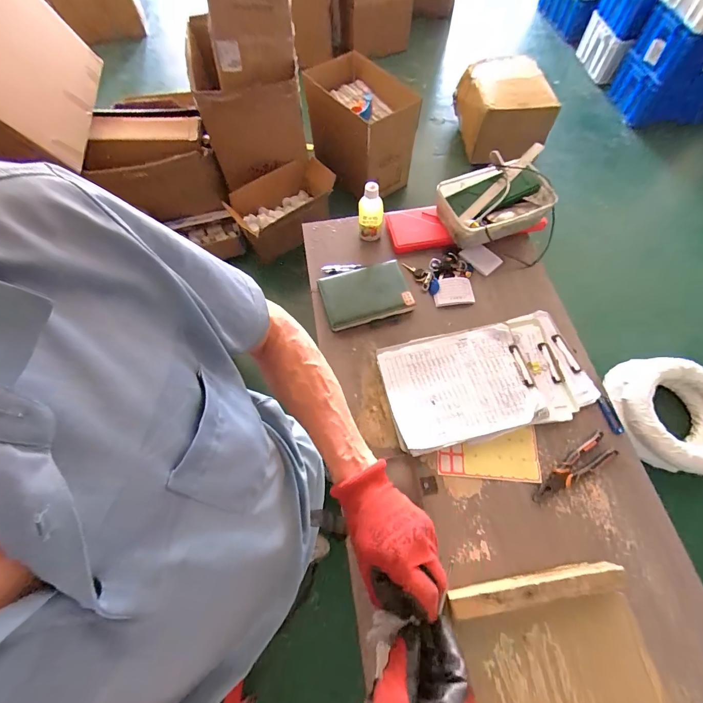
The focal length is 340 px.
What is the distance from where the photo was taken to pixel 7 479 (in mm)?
146

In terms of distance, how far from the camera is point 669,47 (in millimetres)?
1405

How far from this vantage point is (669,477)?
1470 millimetres

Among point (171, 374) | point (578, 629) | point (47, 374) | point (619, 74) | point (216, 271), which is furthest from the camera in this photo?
point (619, 74)

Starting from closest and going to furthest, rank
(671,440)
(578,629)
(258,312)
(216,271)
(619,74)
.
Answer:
(216,271), (258,312), (578,629), (671,440), (619,74)

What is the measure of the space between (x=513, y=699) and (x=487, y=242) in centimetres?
86.3

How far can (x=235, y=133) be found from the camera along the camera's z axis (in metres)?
1.469

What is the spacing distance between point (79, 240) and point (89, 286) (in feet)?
0.088

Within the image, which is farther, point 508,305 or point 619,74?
point 619,74

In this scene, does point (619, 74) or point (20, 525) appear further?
point (619, 74)

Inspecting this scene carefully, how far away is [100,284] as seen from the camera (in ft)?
0.689

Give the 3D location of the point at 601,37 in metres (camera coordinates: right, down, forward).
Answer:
(1.201, -1.505, 1.576)

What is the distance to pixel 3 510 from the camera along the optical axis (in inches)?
5.65

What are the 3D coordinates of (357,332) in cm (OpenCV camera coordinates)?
(1.4, -4.6, 78.8)

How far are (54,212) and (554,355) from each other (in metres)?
0.814

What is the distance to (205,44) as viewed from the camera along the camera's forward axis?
150.8cm

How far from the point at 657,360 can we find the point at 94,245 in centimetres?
162.7

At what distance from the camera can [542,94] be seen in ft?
4.416

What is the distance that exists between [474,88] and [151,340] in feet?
6.208

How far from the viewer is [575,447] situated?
2.162ft

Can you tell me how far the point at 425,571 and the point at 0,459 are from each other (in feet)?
1.013

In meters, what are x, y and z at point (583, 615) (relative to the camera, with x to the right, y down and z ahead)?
(0.385, 0.435, 0.558)
